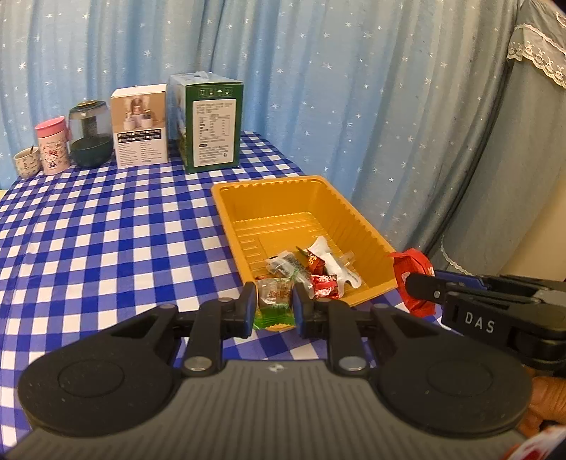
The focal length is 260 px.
Operator: Depth to the spot at x=115, y=273, please. [centimetres] No need to be exact. Leave out the unit.
Robot: 32
Operator: Compared with the spot at x=203, y=188, is the spot at x=384, y=180 closer to the camera? (yes/no)
Robot: no
Operator: What's nearer the camera in this picture, the spot at x=390, y=223 or the spot at x=207, y=274?
Robot: spot at x=207, y=274
Operator: How far would I have to move to get from the spot at x=115, y=273 to the spot at x=203, y=188 in a straight line? [centimetres] No need to be exact. Leave out the unit.
Robot: 25
Operator: What's the camera depth reading for the spot at x=197, y=114? [centimetres] No need to be exact. Leave out the unit.
Robot: 49
